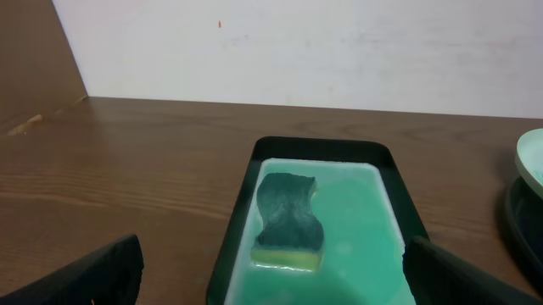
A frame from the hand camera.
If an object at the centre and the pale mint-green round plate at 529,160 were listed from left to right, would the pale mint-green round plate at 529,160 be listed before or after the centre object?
After.
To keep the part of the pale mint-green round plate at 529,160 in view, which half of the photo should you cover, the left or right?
Left.
